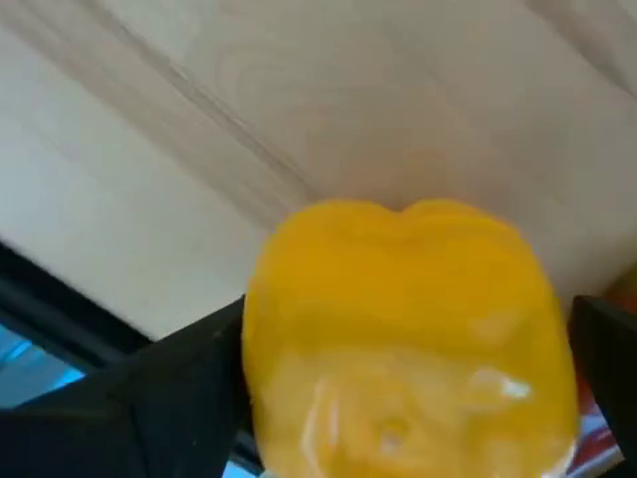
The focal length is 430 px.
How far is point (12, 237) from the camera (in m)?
0.146
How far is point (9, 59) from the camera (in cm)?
12.3
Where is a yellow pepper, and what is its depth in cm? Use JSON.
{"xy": [410, 369], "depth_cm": 7.6}
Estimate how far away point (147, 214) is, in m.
0.139
